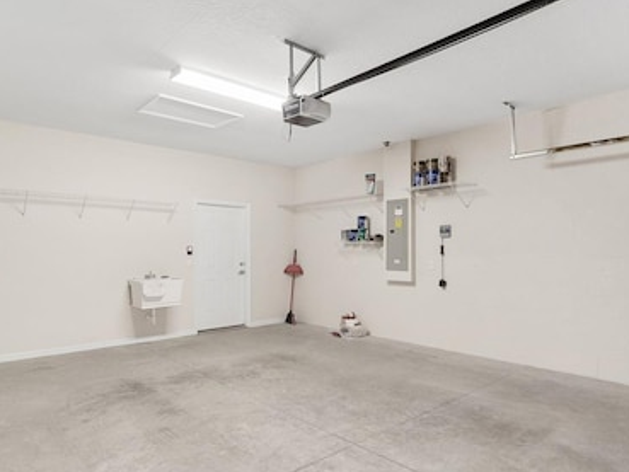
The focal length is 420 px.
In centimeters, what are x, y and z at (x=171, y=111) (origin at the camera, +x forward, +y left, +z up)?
(471, 152, 132)

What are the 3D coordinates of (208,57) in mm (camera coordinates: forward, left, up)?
(3380, 797, 1364)

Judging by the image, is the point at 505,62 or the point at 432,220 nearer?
the point at 505,62

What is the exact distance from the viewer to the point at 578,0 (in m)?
2.56

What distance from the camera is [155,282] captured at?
5702 millimetres

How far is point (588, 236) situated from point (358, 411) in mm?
2962

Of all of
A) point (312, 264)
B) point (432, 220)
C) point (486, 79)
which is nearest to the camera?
point (486, 79)

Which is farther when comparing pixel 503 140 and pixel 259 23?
pixel 503 140

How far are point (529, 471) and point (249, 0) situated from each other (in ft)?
10.7

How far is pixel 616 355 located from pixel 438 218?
8.22 feet

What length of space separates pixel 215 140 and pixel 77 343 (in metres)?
3.21

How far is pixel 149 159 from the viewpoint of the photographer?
246 inches

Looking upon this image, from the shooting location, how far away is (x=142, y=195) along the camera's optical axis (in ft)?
20.2

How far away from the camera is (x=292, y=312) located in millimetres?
7625

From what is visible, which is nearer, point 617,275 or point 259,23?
point 259,23

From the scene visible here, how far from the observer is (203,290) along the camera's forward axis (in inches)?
267

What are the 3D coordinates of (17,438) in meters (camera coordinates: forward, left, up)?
(2.92, 2.03, -1.41)

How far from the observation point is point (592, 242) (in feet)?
13.5

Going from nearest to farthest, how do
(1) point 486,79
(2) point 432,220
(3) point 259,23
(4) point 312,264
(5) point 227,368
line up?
(3) point 259,23, (1) point 486,79, (5) point 227,368, (2) point 432,220, (4) point 312,264

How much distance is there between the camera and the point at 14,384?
4133 millimetres

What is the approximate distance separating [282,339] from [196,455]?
3.51 meters

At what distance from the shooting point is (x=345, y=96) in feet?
13.8

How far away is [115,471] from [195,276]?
431 cm
